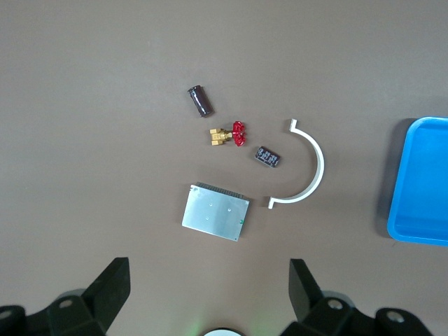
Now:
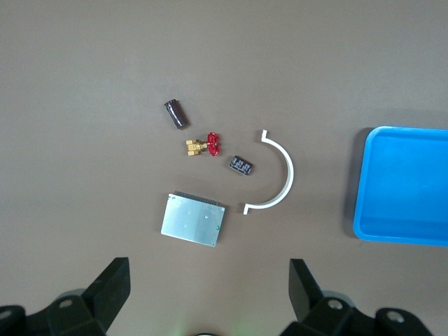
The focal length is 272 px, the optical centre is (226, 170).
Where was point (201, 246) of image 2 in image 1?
[223, 240]
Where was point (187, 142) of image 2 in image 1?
[211, 131]
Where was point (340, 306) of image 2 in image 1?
on the gripper
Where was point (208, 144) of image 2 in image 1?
[233, 133]
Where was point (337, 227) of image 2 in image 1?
[369, 226]
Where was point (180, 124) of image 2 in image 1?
[204, 111]
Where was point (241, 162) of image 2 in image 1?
[267, 153]
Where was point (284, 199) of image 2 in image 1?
[313, 193]
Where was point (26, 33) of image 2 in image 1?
[48, 15]
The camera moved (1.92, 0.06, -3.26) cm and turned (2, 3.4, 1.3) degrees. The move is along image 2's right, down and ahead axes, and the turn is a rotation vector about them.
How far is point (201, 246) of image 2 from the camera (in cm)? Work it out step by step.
In image 1: (223, 240)
Lens distortion: small
Corrected for the turn = (223, 240) rotated by (-2, -3.4, -1.3) degrees = (208, 251)
Parallax in x = 208 − 201 = 7 px, too small to triangulate
Depth by eye ≈ 66.6 cm
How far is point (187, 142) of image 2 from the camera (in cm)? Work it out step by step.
In image 1: (211, 131)
Lens distortion: small
Corrected for the turn = (211, 131) rotated by (-2, -3.4, -1.3) degrees = (194, 141)
Parallax in x = 194 − 187 = 7 px, too small to triangulate
Depth by eye ≈ 60.5 cm
